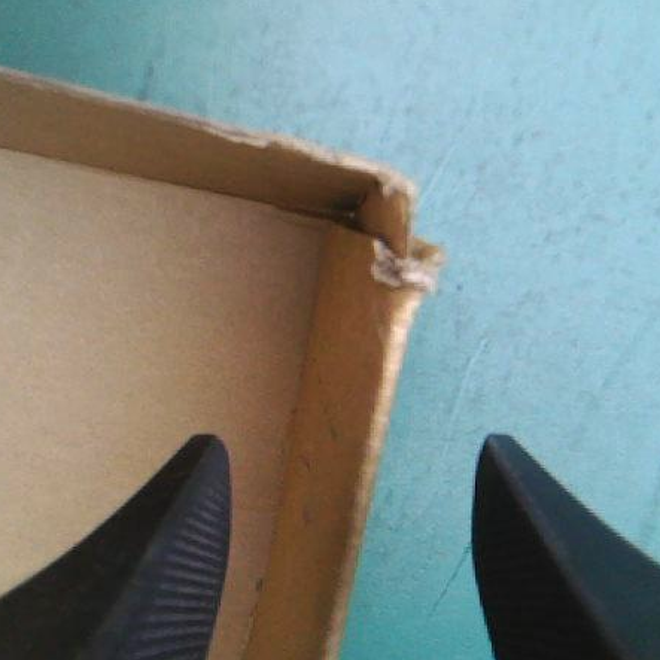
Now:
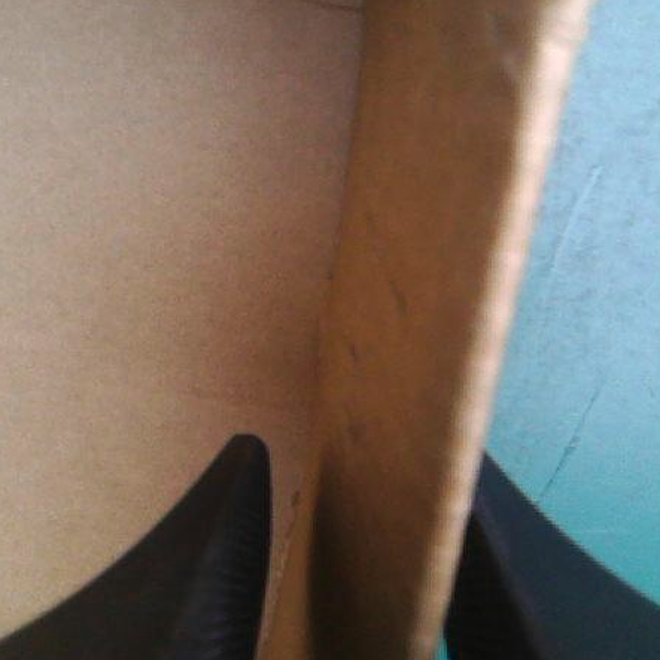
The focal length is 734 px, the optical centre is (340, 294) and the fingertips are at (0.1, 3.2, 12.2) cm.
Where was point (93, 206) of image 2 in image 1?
[124, 355]
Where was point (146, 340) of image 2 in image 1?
[154, 455]
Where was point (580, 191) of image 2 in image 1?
[472, 354]
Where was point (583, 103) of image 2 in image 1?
[473, 293]
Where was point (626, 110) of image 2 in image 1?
[503, 300]
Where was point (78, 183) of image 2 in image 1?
[115, 339]
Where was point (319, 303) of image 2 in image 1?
[285, 429]
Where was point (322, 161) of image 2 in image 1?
[290, 329]
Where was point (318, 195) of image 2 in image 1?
[286, 352]
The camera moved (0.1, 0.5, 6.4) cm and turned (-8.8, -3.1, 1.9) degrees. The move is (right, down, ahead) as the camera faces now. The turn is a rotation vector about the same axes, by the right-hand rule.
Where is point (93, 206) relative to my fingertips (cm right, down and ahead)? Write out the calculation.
Same point in image 1: (124, 355)
Lens distortion: small
Corrected for the turn = (124, 355) rotated by (8.8, 3.1, -1.9) degrees = (167, 248)
Shift in x = 167 − 93 = 74 px
Pixels from centre = 167 − 340 = -173 px
Depth = (focal length × move right − pixels from centre × move ahead) ÷ shift = (734 × 0.1 − (-173) × 6.4) ÷ 74 = (73.4 − (-1107.2)) ÷ 74 = 1180.6 ÷ 74 = 16.0 cm
Right of the camera = (x − centre x) × depth ÷ focal length = (93 − 340) × 16.0 ÷ 734 = -5.4 cm
Down from the camera = (y − centre y) × depth ÷ focal length = (206 − 294) × 16.0 ÷ 734 = -1.9 cm
Offset = (right, down, depth) − fingertips = (-5.4, -1.9, 16.0) − (0.1, 3.2, 12.2) = (-5.5, -5.1, 3.8) cm
Between the fingers? no
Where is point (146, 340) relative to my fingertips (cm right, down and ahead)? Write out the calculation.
Same point in image 1: (154, 455)
Lens distortion: small
Corrected for the turn = (154, 455) rotated by (8.8, 3.1, -1.9) degrees = (203, 344)
Shift in x = 203 − 146 = 57 px
Pixels from centre = 203 − 340 = -137 px
Depth = (focal length × move right − pixels from centre × move ahead) ÷ shift = (734 × 0.1 − (-137) × 6.4) ÷ 57 = (73.4 − (-876.8)) ÷ 57 = 950.2 ÷ 57 = 16.7 cm
Right of the camera = (x − centre x) × depth ÷ focal length = (146 − 340) × 16.7 ÷ 734 = -4.4 cm
Down from the camera = (y − centre y) × depth ÷ focal length = (340 − 294) × 16.7 ÷ 734 = 1.0 cm
Offset = (right, down, depth) − fingertips = (-4.4, 1.0, 16.7) − (0.1, 3.2, 12.2) = (-4.5, -2.2, 4.5) cm
Between the fingers? no
